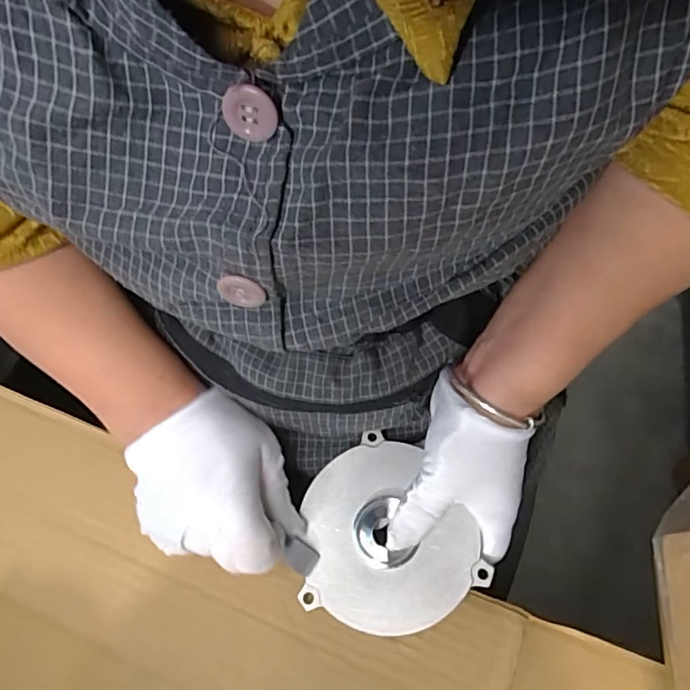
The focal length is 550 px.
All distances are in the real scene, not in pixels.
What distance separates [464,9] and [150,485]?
29.5 cm

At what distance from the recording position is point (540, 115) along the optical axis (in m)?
0.164

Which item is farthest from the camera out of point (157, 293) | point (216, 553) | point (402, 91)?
point (216, 553)

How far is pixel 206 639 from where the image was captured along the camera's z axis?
13.34 inches

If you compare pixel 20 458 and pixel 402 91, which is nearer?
pixel 402 91

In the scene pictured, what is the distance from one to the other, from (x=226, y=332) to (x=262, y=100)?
10.7 centimetres

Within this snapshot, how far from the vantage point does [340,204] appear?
7.28 inches

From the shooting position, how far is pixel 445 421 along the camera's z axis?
311 mm

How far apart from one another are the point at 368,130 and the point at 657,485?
42.67 inches

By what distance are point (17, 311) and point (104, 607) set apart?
19.4 centimetres

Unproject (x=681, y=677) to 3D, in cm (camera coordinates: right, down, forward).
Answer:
(14.1, 13.9, 23.1)

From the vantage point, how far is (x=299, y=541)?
1.111 feet

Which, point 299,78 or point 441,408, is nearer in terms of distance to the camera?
point 299,78

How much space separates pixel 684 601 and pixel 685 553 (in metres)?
0.020

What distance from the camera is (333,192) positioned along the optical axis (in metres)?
0.183

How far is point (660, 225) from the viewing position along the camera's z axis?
280 mm

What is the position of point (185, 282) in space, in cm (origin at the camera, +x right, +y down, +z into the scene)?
(-6.6, -2.6, 22.9)

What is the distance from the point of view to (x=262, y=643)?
13.19 inches

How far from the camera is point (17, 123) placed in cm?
18.4

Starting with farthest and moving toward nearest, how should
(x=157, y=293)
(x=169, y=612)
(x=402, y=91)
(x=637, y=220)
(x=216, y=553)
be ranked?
(x=169, y=612) → (x=216, y=553) → (x=637, y=220) → (x=157, y=293) → (x=402, y=91)

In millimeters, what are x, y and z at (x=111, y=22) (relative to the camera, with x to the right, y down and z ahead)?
(-73, -101, 173)

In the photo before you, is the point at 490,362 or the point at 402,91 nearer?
the point at 402,91

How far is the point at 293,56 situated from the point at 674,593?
0.883 feet
